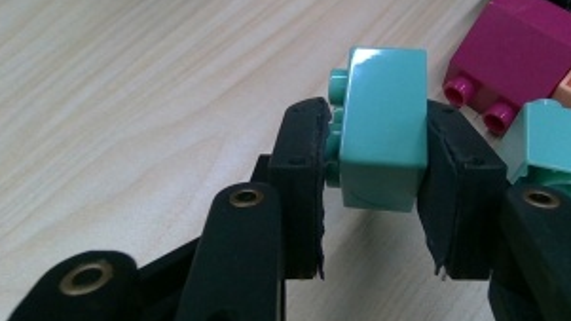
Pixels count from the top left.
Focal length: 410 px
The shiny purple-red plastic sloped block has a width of 3.1 centimetres.
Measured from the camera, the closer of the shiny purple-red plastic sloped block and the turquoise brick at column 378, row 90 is the turquoise brick.
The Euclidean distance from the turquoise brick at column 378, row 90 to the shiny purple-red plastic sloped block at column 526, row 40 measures 5.7 centimetres.
